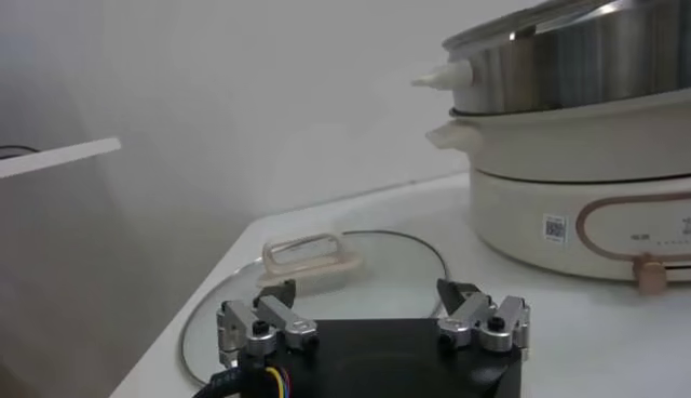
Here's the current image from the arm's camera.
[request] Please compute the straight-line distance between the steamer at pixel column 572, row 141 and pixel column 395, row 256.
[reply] 21.8 centimetres
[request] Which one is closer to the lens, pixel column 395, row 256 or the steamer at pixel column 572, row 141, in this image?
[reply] the steamer at pixel column 572, row 141
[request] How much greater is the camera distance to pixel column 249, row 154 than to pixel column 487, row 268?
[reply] 33.5 centimetres
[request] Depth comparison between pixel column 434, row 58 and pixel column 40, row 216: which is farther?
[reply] pixel column 40, row 216
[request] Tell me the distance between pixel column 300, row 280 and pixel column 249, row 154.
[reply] 35.2 centimetres
